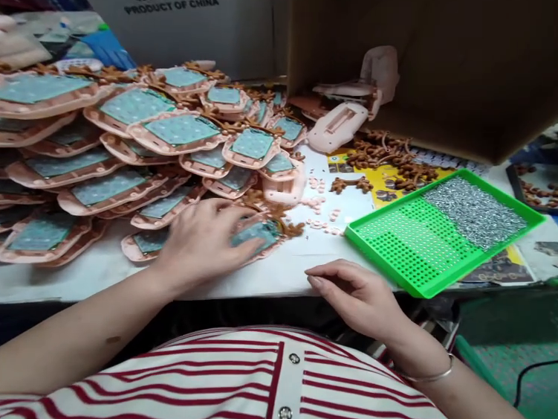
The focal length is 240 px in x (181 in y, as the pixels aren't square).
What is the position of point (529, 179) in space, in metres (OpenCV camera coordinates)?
(0.433, -0.069, 0.386)

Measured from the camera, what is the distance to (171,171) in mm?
323

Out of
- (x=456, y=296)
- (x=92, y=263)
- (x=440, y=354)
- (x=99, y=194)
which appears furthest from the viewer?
(x=456, y=296)

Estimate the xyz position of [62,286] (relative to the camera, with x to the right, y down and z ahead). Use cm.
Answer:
(-27.2, 13.0, 31.8)

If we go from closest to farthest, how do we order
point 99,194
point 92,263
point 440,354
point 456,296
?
1. point 440,354
2. point 99,194
3. point 92,263
4. point 456,296

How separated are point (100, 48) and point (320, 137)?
641 millimetres

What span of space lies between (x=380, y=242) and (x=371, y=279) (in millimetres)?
112

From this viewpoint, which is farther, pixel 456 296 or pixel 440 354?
pixel 456 296

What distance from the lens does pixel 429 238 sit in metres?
0.320

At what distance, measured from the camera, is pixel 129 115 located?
0.292m

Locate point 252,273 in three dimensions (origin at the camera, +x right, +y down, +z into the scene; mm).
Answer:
(-33, 110, 308)

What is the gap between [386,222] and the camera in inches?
13.36

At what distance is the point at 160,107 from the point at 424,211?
0.403 meters

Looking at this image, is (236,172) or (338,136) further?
(338,136)

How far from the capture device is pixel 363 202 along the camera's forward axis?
374mm

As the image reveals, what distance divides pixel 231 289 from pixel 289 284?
0.245 feet

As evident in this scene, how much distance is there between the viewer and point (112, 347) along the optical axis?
0.220m

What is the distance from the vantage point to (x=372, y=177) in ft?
1.343

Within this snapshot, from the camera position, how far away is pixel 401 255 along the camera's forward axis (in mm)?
307

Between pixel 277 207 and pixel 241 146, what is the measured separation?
0.116 meters

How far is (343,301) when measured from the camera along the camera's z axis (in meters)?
0.221

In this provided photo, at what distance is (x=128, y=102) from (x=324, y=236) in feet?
1.051
